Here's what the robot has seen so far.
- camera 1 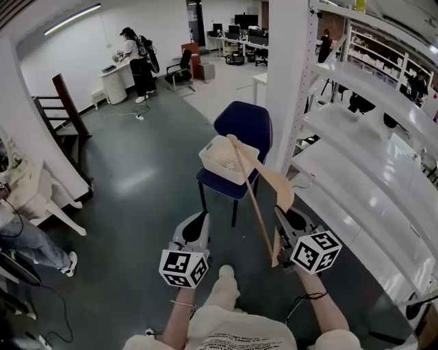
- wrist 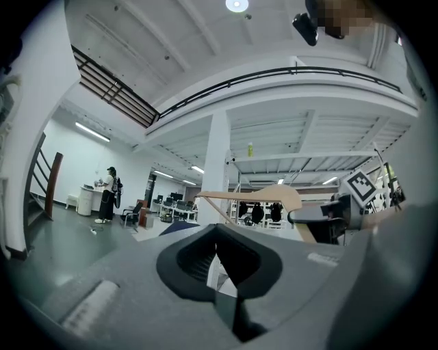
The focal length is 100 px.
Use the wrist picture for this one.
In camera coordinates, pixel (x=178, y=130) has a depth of 6.4 feet.
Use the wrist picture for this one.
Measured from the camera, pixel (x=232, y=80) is 6.2 feet away.
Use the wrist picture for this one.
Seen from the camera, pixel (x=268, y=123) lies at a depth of 6.0 feet.
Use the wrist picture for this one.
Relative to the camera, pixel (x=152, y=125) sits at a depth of 7.9 feet.
